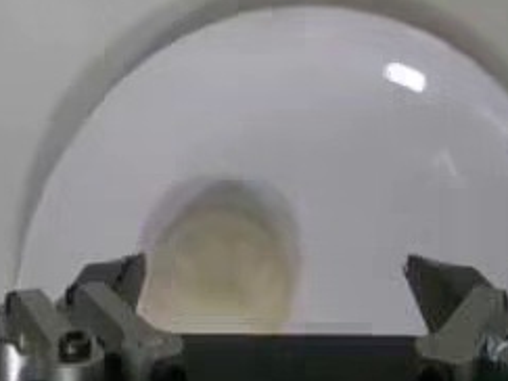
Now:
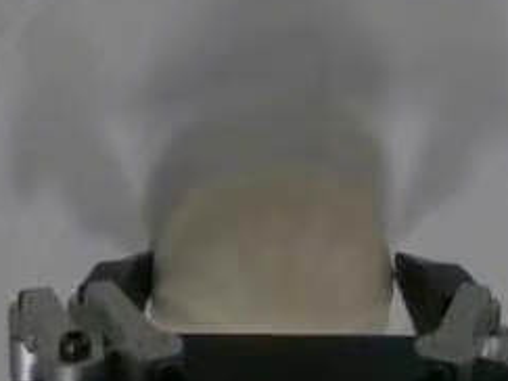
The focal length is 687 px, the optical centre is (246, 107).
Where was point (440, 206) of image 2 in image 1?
[329, 248]
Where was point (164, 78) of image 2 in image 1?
[166, 154]
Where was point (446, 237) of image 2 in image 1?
[332, 268]
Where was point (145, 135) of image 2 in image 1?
[151, 188]
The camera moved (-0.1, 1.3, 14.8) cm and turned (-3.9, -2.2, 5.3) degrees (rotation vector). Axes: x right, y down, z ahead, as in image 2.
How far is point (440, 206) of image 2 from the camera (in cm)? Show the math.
Match in image 1: (329, 248)
Lens distortion: small
Corrected for the turn = (329, 248) rotated by (3.9, 2.2, -5.3) degrees = (365, 191)
Disparity in x = 365 - 440 = -75 px
Pixels from centre = 365 - 246 = 119 px
Depth = (focal length * move right - pixels from centre * move ahead) / disparity = (687 * (-0.1) - 119 * 14.8) / (-75) = (-68.7 - 1761.2) / (-75) = -1829.9 / (-75) = 24.4 cm
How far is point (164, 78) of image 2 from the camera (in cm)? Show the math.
Match in image 1: (166, 154)
Lens distortion: small
Corrected for the turn = (166, 154) rotated by (3.9, 2.2, -5.3) degrees = (195, 113)
Disparity in y = 113 - 78 = 35 px
Pixels from centre = 113 - 107 = 6 px
Depth = (focal length * move down - pixels from centre * move ahead) / disparity = (687 * 1.3 - 6 * 14.8) / 35 = (893.1 - 88.8) / 35 = 804.3 / 35 = 23.0 cm
